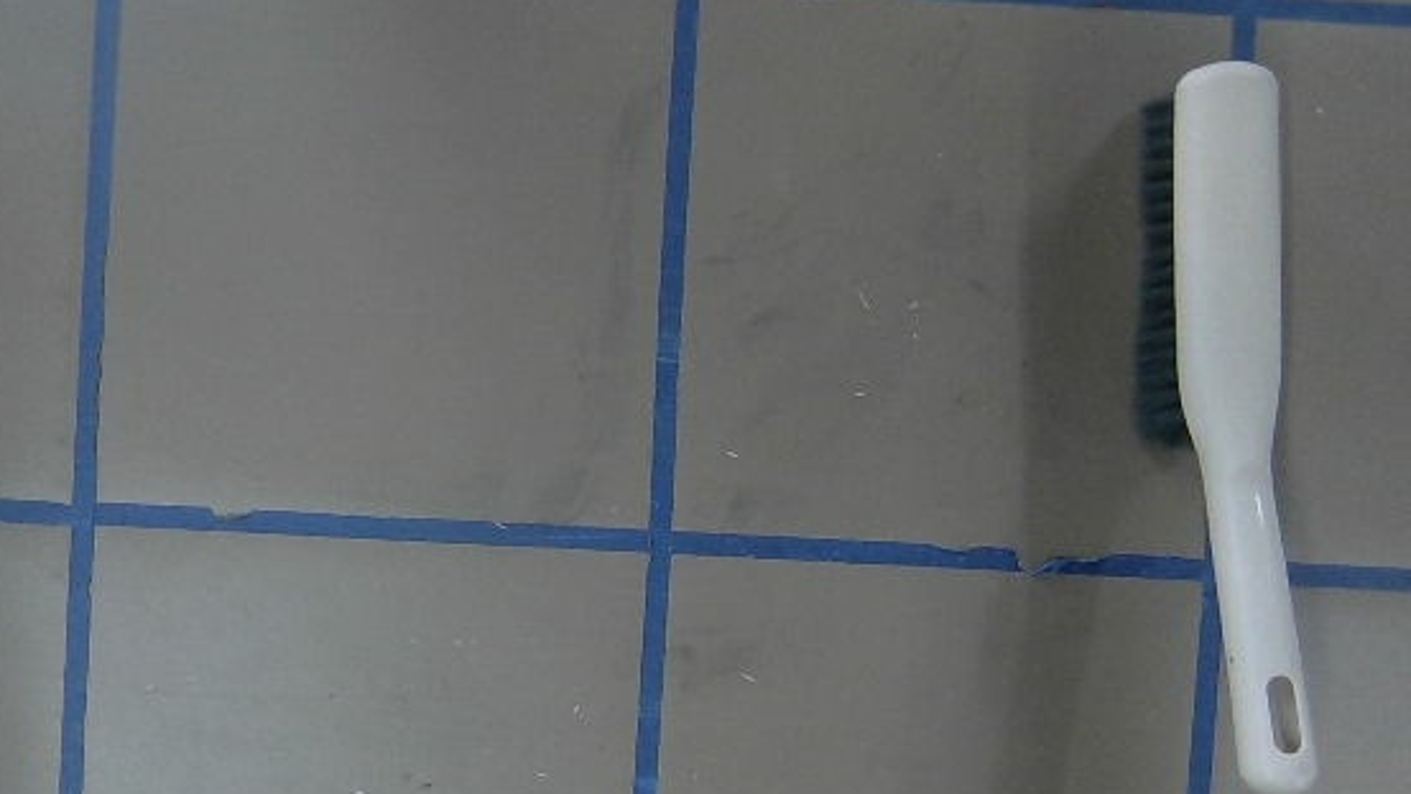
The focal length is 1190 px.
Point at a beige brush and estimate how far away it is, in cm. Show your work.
Position in the image: (1228, 333)
Edges: (1219, 65), (1260, 791)
Apparent span = √((1260 − 1219)² + (791 − 65)²) = 727 px
Physical span ≈ 27.2 cm
Depth = focal length × physical span / apparent span = 1190 × 27.2 / 727 = 44.5 cm
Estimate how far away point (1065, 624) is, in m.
0.505
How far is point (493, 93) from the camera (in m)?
0.494
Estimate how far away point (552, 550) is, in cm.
50.2
